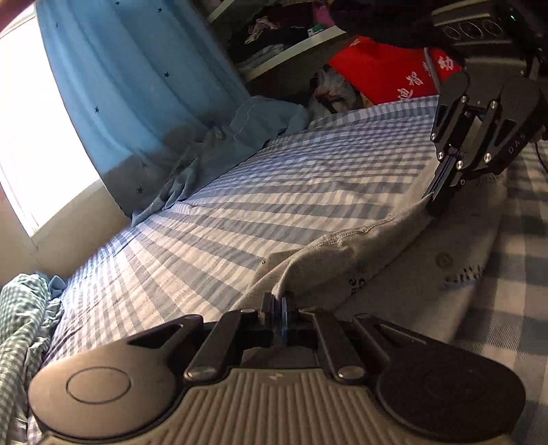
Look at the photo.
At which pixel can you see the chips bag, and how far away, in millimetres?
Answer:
No chips bag in view, so I can't say.
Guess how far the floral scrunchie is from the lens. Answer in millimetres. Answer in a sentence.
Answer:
I can't answer that: there isn't a floral scrunchie in the photo.
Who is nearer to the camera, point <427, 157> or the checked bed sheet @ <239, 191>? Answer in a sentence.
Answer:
The nearer one is point <427, 157>.
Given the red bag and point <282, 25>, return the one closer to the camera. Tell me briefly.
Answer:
The red bag, it seems.
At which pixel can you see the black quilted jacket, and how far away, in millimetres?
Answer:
I can't spot any black quilted jacket.
